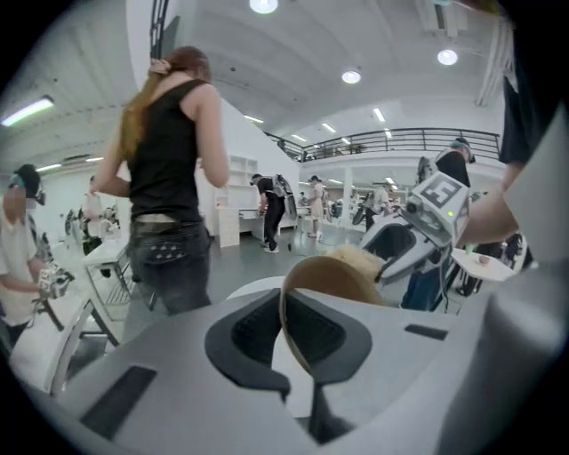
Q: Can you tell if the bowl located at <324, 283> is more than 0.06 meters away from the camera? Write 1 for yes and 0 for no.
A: 1
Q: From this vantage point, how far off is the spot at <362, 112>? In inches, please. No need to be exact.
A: 174 inches.
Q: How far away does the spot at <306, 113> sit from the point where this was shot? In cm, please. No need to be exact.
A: About 557 centimeters from the camera.
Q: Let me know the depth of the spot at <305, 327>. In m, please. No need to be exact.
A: I'd say 0.08 meters.
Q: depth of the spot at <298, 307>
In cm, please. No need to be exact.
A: It's about 8 centimeters away.
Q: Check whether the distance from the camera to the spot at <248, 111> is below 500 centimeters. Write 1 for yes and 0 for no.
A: 0
